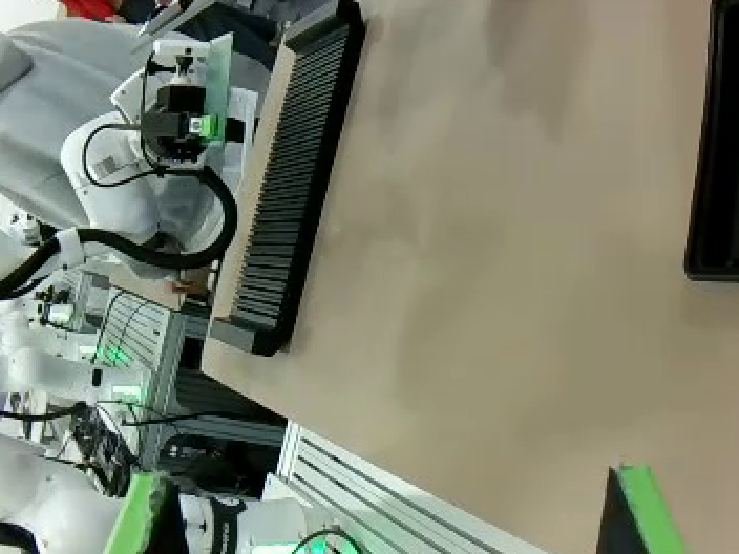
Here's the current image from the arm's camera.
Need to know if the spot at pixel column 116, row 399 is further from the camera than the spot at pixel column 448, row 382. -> Yep.
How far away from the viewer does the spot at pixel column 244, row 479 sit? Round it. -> 267 centimeters.
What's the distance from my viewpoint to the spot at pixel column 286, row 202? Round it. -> 101 centimeters.
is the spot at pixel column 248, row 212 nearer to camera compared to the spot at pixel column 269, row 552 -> Nope.
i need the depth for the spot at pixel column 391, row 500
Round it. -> 94 centimeters.
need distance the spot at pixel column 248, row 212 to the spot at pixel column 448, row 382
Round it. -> 63 centimeters.
